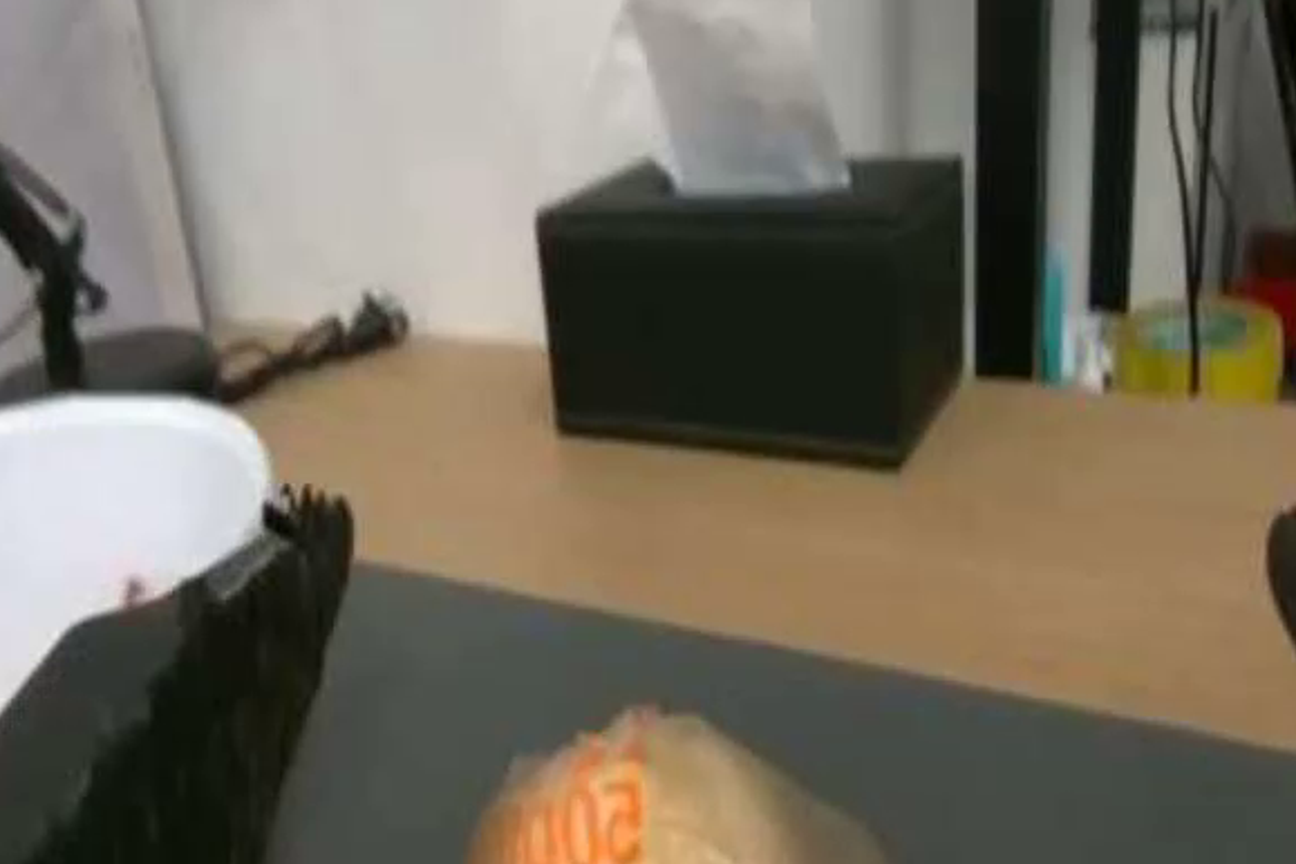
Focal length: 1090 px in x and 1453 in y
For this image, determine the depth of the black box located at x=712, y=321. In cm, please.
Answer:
approximately 55.4 cm
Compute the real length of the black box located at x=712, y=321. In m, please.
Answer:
approximately 0.224 m
